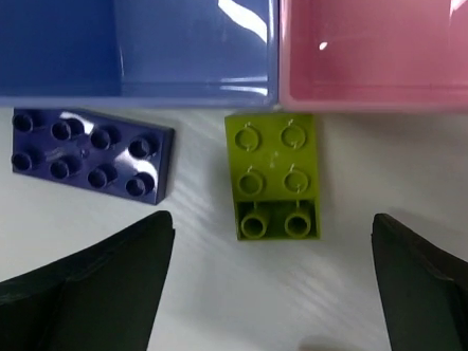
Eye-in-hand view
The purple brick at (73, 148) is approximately 1.2 inches in width.
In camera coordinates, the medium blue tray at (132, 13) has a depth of 6.1 inches.
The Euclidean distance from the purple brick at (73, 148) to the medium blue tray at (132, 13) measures 2.3 inches.
